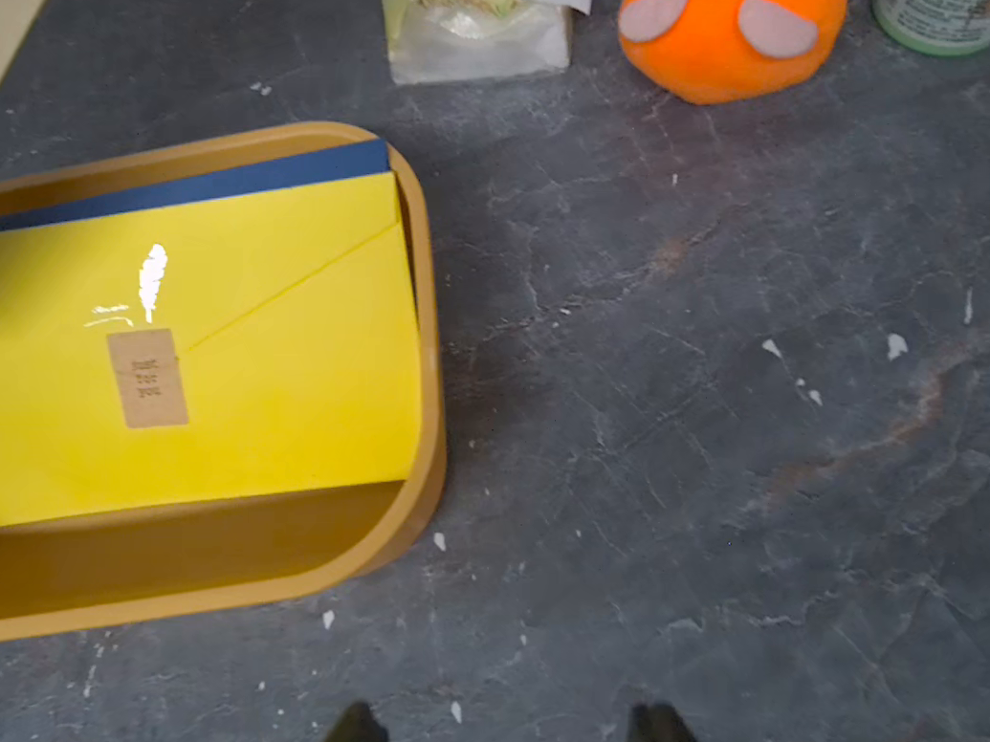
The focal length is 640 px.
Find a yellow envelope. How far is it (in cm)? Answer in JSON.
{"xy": [61, 412], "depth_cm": 24.8}
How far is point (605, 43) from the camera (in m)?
0.326
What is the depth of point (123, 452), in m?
0.251
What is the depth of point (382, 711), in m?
0.235
